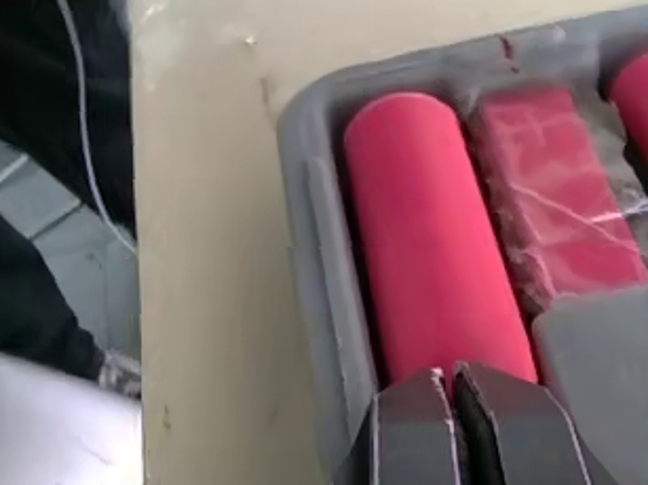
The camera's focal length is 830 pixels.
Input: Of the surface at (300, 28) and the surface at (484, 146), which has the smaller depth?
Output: The surface at (484, 146) is closest.
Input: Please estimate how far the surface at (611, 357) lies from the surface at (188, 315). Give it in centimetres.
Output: It's about 6.9 cm.
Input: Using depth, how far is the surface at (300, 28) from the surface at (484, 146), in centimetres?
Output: I'd say 6.7 cm.
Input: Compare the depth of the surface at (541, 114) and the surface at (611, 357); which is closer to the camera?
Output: The surface at (611, 357).
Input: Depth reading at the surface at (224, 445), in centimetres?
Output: I'd estimate 12.1 cm.
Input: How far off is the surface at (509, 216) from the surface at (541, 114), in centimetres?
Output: I get 2.2 cm.
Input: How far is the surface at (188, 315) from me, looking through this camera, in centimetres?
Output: Somewhere near 13.9 cm.
